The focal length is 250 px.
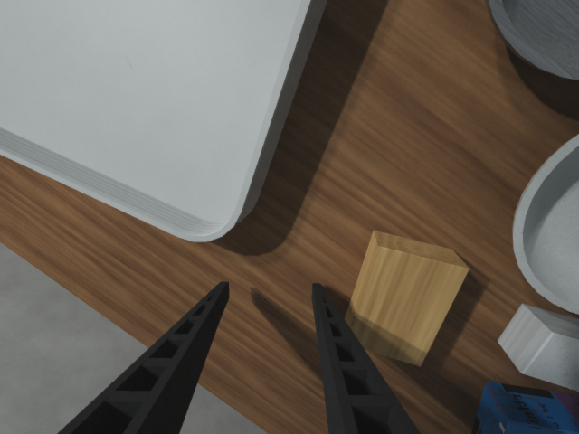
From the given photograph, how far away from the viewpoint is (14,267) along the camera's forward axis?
1.386ft

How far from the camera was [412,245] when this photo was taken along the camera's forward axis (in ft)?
0.372

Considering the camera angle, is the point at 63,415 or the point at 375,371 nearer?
the point at 375,371

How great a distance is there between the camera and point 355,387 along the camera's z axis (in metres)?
0.076

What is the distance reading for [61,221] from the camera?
0.540 feet

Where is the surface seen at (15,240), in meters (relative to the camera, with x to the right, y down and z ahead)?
(-0.196, 0.017, 0.180)

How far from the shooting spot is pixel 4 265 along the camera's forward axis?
1.366 feet

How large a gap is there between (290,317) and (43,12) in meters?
0.200

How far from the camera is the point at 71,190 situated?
155 mm

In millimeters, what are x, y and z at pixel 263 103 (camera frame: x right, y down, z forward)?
(-12, -51, 113)

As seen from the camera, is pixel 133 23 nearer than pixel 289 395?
Yes

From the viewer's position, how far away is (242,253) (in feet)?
0.470

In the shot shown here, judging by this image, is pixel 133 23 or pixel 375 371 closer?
pixel 375 371

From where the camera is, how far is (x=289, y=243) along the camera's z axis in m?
0.135

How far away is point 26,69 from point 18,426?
0.410 m

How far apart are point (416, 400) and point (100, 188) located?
21.4 cm

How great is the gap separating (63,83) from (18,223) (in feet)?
0.363
